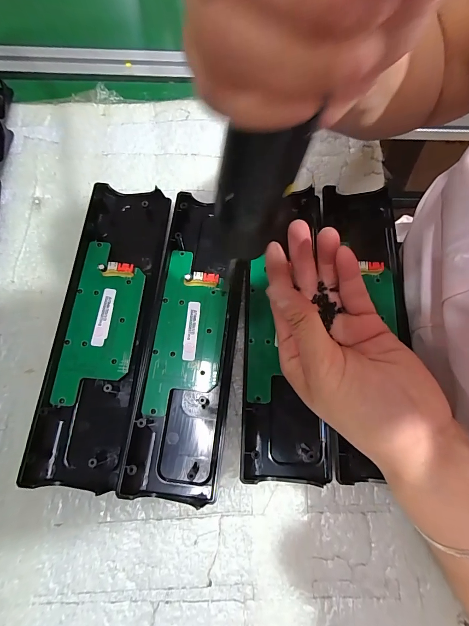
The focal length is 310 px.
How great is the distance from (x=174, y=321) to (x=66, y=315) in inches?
3.48

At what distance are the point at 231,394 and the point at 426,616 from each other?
0.645 ft

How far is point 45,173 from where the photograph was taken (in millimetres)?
309

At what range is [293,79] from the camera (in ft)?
0.289

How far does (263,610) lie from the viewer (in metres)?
0.213

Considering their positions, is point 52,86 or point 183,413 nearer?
point 183,413

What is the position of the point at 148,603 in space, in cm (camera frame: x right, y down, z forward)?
(-5.8, 19.7, 21.3)

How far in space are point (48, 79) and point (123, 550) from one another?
0.472 meters

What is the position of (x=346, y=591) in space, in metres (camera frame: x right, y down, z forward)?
(0.078, 0.193, 0.217)

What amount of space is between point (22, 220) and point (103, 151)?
10.5cm

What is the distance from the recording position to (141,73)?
0.362m

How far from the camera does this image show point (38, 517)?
0.224 m

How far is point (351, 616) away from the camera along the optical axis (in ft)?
0.691

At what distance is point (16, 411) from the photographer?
24.6 cm

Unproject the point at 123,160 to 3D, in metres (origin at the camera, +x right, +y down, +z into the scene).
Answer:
(-0.112, -0.154, 0.315)

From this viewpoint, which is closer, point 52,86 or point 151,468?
point 151,468

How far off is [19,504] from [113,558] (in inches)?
3.08

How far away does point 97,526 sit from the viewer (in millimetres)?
225

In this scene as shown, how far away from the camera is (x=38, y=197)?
0.301 m

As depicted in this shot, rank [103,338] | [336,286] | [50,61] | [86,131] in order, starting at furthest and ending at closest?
1. [50,61]
2. [86,131]
3. [103,338]
4. [336,286]

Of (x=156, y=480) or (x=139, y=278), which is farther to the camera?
(x=139, y=278)

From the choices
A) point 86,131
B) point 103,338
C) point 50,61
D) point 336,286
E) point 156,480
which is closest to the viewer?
point 336,286

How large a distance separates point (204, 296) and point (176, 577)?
0.666 feet
